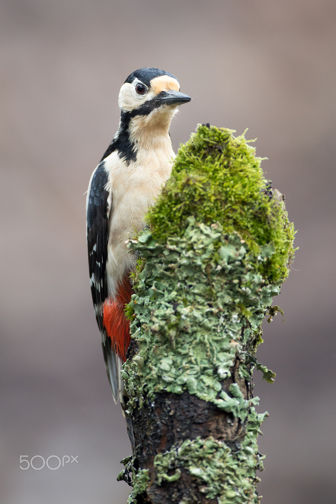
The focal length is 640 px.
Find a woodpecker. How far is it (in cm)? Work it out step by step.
Position in the image: (126, 201)
Opposite edges: (114, 398), (151, 68)
Apparent size = √((151 − 114)² + (398 − 68)²) = 332 px
Physical size ≈ 17.5 cm
Depth = focal length × physical size / apparent size = 640 × 17.5 / 332 = 33.7 cm
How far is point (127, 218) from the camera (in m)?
0.326
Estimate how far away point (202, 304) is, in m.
0.235
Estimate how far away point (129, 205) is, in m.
0.324
